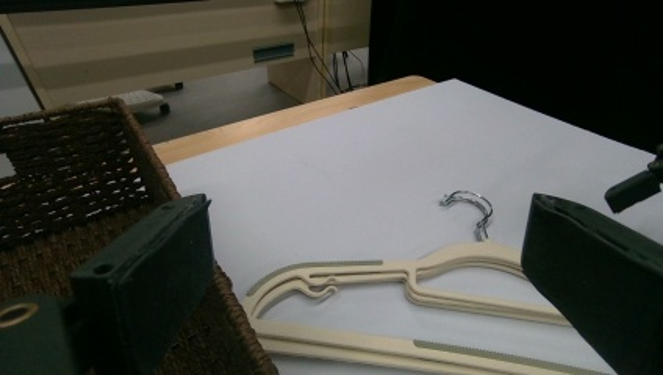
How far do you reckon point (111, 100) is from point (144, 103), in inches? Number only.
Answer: 64.2
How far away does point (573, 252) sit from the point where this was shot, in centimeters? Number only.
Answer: 7.6
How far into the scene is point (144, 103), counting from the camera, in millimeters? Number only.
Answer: 1706
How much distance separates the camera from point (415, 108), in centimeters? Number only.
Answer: 59.6
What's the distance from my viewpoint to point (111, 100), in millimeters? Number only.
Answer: 300
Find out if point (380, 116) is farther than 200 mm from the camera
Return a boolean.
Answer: true
